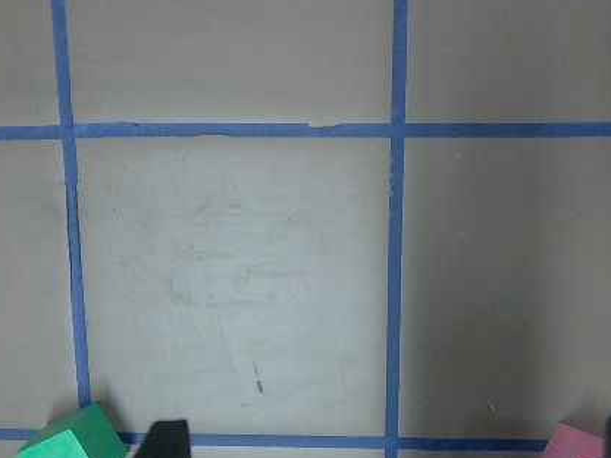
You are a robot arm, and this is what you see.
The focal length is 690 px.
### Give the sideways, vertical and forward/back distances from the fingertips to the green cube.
0.213 meters left / 0.164 meters down / 0.303 meters forward

